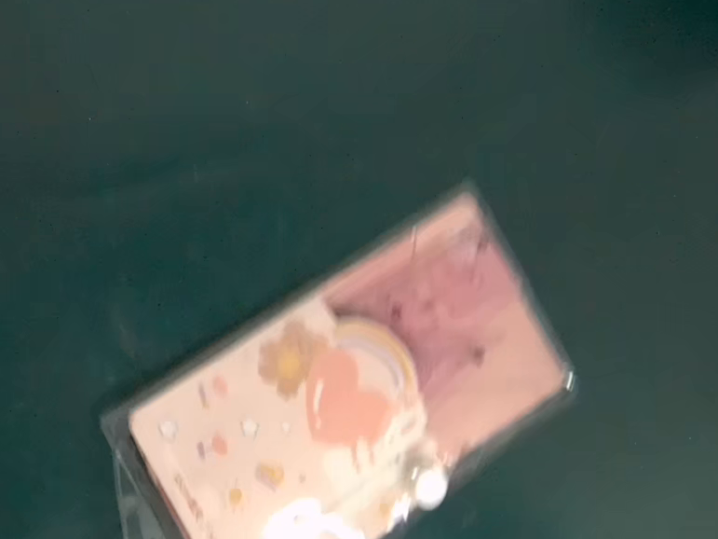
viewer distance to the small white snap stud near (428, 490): 24.5 centimeters
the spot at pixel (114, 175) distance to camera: 19.6 centimeters
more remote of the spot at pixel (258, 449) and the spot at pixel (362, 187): The spot at pixel (362, 187)
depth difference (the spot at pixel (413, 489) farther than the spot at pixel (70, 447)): 6.5 centimeters
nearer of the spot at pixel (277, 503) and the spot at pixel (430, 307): The spot at pixel (277, 503)
